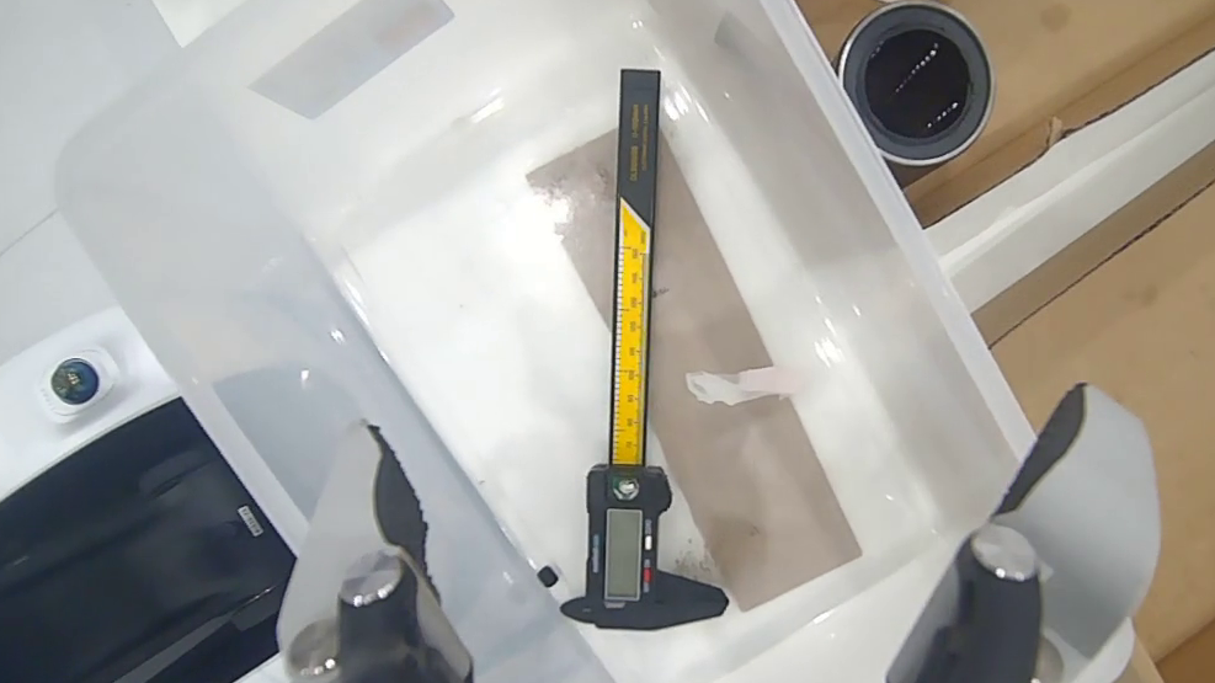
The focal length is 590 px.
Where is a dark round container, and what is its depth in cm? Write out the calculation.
Pixel: (915, 69)
Edges: (882, 8), (960, 152)
Apparent size = √((960 - 882)² + (152 - 8)²) = 164 px
Actual size ≈ 5.1 cm
Depth = focal length · actual size / apparent size = 590 · 5.1 / 164 = 18.3 cm
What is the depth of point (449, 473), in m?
0.254
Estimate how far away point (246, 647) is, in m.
0.680
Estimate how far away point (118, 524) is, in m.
0.653
